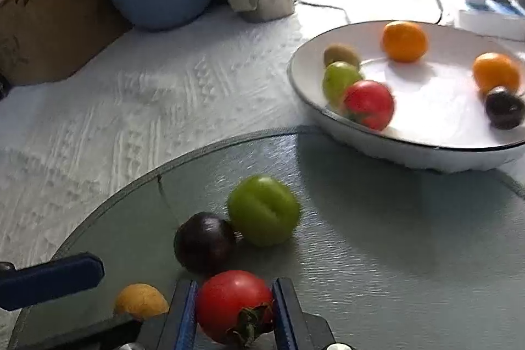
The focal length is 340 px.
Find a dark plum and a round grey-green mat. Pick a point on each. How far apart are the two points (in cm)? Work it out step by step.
Dark plum: at (205, 242), depth ≈ 14.1 cm
Round grey-green mat: at (429, 279), depth ≈ 12.4 cm
Gap across the image ≈ 9.7 cm
Depth gap = 14.1 − 12.4 = 1.7 cm
Straight-line distance = √(gap across the image² + depth gap²) = √(9.7² + 1.7²) = 9.8 cm
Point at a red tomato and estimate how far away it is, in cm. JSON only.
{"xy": [234, 313], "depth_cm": 10.6}
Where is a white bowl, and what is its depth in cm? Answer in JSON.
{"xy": [419, 153], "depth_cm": 13.5}
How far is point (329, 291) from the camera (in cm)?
13.5
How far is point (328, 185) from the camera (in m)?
0.17
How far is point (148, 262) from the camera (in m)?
0.17
